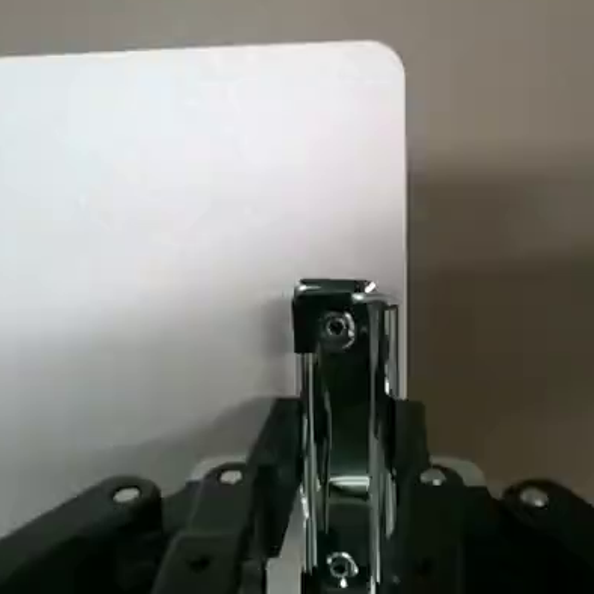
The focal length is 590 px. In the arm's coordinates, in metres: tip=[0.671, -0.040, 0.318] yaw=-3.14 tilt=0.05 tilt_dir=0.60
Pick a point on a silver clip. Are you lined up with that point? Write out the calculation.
Silver clip: pixel (347, 451)
Going straight down, the gripper lands at: (350, 430)
Offset right in the image: about 0.001 m
Offset up in the image: about 0.001 m
Image right, in the arm's axes = (cos(yaw), sin(yaw)) = (cos(-3.14), sin(-3.14)) = (-1.000, -0.002)
Image up, in the arm's axes = (-sin(yaw), cos(yaw)) = (0.002, -1.000)
Move = offset right * image right + offset up * image up = 0.001 * (-1.000, -0.002) + 0.001 * (0.002, -1.000) = (-0.001, -0.001) m
Goal = tip + move = (0.671, -0.040) + (-0.001, -0.001) = (0.670, -0.041) m
Distance to move = sqrt((-0.001)^2 + (-0.001)^2) = 0.001 m
Lined up (within 0.02 m)? 0.001 < 0.02, so yes
